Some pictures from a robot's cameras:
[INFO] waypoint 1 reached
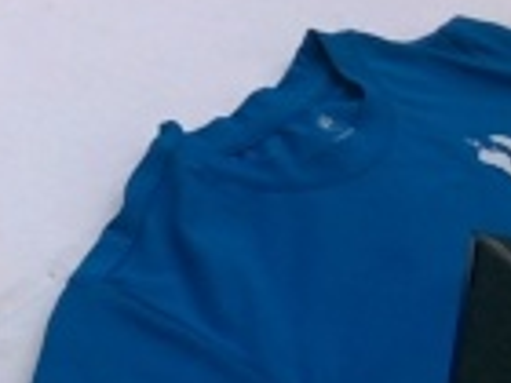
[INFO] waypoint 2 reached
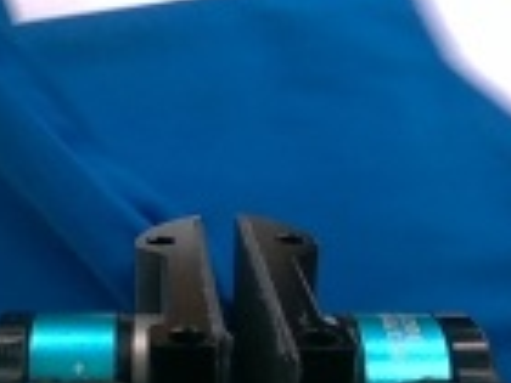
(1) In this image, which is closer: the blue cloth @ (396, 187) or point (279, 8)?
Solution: blue cloth @ (396, 187)
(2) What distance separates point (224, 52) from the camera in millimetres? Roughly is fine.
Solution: 307
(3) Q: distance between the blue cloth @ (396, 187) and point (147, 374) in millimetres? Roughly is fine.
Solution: 207
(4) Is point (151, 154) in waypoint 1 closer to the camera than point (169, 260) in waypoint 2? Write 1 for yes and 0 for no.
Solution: 0
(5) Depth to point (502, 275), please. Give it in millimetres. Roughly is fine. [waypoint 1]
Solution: 102
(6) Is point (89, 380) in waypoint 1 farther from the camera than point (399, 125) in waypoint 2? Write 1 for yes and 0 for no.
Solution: 0
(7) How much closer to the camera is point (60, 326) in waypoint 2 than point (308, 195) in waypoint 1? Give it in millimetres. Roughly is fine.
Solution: 229
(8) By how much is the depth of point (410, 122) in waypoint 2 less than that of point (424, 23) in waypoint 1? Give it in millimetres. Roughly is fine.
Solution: 171
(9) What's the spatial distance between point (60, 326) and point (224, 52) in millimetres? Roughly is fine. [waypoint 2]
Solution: 228
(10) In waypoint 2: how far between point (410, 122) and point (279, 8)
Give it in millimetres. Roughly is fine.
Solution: 75
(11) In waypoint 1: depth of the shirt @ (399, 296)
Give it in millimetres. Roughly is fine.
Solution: 282
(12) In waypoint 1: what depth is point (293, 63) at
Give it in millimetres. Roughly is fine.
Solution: 403
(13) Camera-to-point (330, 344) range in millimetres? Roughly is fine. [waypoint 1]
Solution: 255
